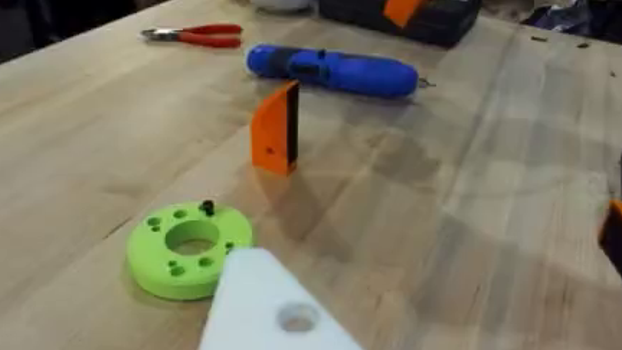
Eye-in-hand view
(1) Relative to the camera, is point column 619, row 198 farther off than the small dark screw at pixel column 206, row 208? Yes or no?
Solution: Yes.
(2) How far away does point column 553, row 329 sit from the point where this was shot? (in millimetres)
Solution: It's 349 mm away.
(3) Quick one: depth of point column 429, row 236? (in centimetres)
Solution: 42.6 cm.
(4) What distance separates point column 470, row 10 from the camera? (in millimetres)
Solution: Point column 470, row 10 sits about 801 mm away.
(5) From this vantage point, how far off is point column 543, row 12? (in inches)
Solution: 43.7 in.
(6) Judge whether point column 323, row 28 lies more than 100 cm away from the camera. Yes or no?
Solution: No.
